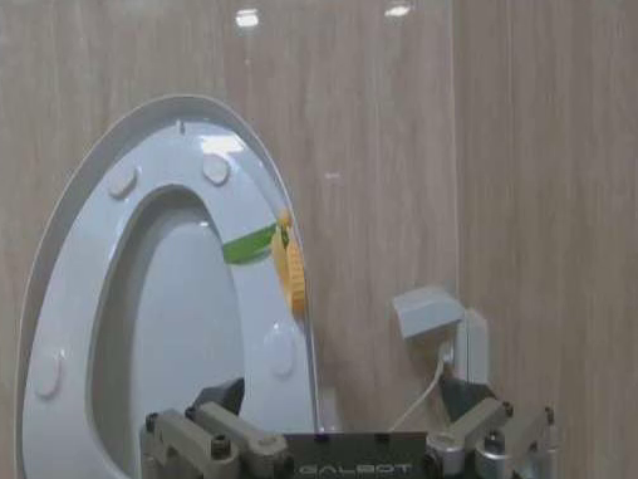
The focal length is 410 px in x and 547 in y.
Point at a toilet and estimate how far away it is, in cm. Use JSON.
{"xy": [161, 299], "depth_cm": 55.9}
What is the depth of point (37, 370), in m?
0.49
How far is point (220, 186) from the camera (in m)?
0.53
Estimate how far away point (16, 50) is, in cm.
78.2
